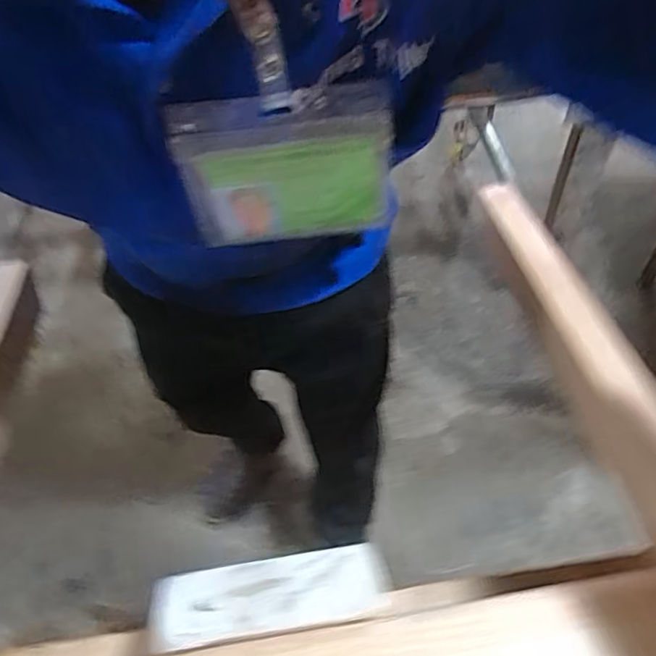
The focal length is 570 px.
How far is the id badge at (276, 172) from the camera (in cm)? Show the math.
Edges: (170, 155), (392, 129)
Actual size ≈ 11.1 cm
Size in pixels = √((392 - 170)² + (155 - 129)²) = 224 px
Distance = focal length × actual size / size in pixels = 570 × 11.1 / 224 = 28.2 cm
